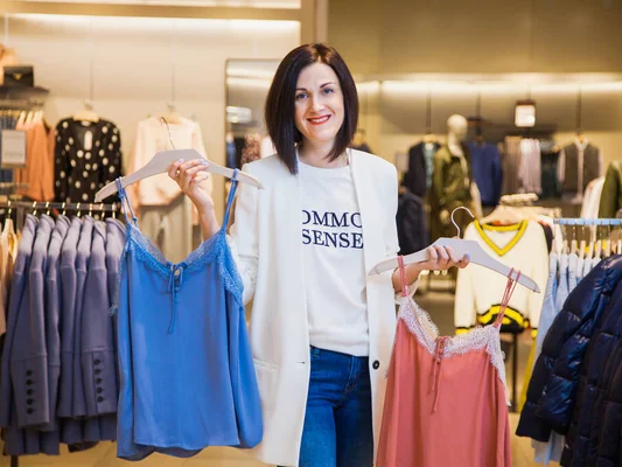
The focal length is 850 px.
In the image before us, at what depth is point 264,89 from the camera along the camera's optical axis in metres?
6.02

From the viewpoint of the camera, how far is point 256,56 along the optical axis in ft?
19.9

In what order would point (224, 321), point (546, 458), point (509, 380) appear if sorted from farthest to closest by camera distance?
1. point (509, 380)
2. point (546, 458)
3. point (224, 321)

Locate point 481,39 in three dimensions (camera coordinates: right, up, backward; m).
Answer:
(1.74, 1.98, -8.65)

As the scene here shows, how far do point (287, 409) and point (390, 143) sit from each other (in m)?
6.78

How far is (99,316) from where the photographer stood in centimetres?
325

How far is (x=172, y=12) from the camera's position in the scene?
6027 millimetres

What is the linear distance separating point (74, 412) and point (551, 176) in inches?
235

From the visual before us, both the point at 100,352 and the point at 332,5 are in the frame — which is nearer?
the point at 100,352

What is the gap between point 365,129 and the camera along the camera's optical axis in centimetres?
861

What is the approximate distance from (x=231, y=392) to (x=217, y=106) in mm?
4326

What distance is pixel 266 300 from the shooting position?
2.13 m

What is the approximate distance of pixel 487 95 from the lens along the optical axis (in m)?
8.60

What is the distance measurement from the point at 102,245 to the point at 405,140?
5705mm

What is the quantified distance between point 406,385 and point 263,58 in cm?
427

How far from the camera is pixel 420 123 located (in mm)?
8625

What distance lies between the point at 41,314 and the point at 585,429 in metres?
1.98

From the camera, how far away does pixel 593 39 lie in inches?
337

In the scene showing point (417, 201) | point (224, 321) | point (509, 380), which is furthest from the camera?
point (417, 201)

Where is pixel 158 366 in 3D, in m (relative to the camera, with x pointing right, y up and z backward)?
(-0.37, -0.32, -2.04)

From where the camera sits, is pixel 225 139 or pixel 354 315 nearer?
pixel 354 315

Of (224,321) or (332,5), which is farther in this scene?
(332,5)

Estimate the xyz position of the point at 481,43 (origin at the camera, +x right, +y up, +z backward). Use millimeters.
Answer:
(1740, 1936, -8648)
